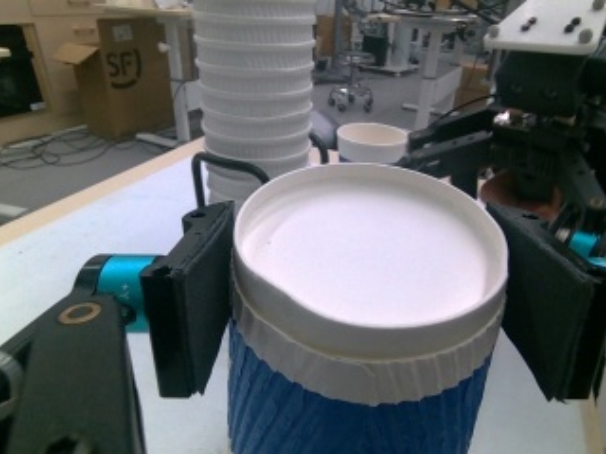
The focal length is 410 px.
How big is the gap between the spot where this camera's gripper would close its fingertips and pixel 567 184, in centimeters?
14.6

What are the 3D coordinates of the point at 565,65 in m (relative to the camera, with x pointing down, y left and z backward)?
(-0.079, -0.128, -0.193)

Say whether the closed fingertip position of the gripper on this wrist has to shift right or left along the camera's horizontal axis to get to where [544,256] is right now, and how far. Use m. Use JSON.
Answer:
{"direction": "right", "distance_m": 0.034}

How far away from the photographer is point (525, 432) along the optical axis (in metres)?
0.25

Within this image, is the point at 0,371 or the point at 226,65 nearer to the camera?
the point at 0,371

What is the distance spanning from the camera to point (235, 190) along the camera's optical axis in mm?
289

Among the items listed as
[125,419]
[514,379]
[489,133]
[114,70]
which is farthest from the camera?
[114,70]

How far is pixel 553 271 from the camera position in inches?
3.06

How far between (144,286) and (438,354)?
5.4 centimetres

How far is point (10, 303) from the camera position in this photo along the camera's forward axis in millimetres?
339

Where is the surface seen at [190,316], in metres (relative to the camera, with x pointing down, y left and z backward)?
(0.017, 0.021, -0.077)

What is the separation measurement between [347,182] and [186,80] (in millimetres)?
2286

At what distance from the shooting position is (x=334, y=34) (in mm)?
4036

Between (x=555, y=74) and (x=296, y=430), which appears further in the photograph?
(x=555, y=74)

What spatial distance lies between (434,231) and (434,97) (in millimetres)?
2849

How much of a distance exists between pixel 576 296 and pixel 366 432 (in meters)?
0.04

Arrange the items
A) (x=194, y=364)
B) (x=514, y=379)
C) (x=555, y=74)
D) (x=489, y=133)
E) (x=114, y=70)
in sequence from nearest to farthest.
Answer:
(x=194, y=364)
(x=555, y=74)
(x=489, y=133)
(x=514, y=379)
(x=114, y=70)

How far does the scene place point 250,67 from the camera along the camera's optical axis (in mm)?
248

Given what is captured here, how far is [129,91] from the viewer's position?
241.3 cm

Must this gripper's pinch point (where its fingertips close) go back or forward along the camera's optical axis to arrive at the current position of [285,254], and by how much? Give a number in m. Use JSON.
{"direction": "back", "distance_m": 0.023}

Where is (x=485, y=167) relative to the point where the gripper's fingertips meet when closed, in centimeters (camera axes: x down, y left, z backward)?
(-4.4, -9.7, -13.3)

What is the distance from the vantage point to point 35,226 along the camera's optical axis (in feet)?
1.46

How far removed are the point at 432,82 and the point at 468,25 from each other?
119.2 cm

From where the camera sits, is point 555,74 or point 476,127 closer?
point 555,74

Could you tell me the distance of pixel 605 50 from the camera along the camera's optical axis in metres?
0.19

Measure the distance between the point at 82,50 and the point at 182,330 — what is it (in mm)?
2629

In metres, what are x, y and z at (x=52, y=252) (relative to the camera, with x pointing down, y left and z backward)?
(0.024, 0.239, -0.402)
